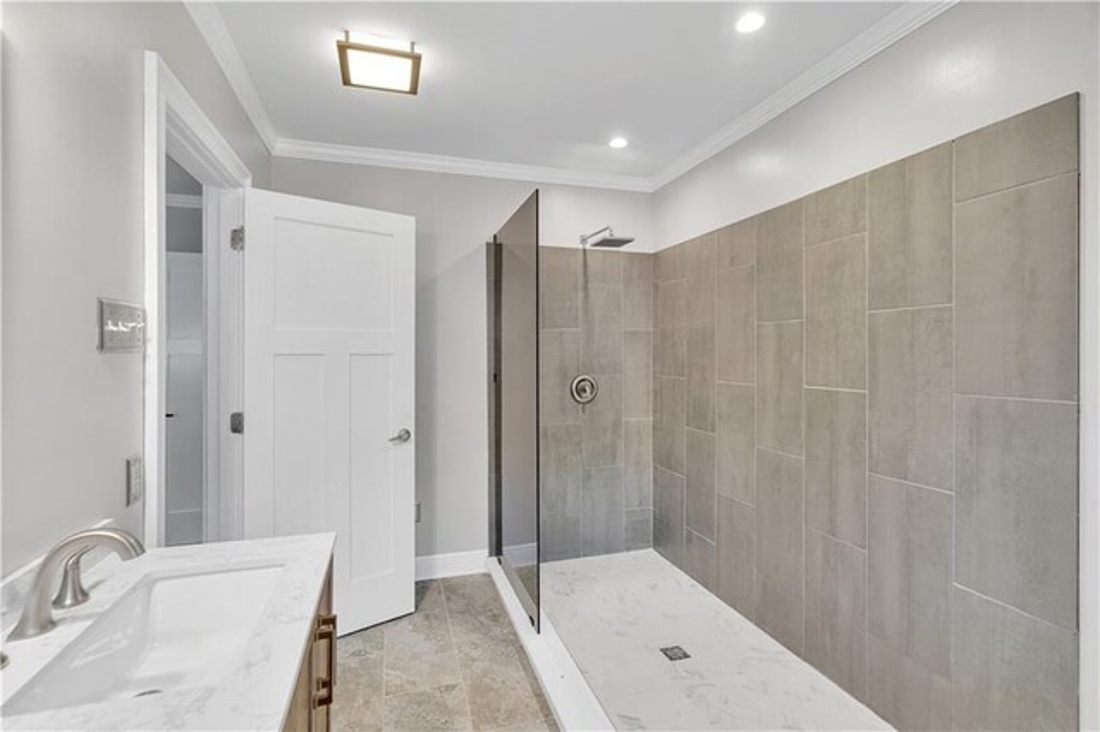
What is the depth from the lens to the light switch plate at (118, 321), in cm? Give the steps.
Opposite edges: (120, 300), (120, 352)
Actual size across the view ≈ 12.3 cm
Size in pixels = 352 - 300 = 52 px
Focal length ≈ 520 px
Distance = focal length × actual size / size in pixels = 520 × 12.3 / 52 = 123.0 cm
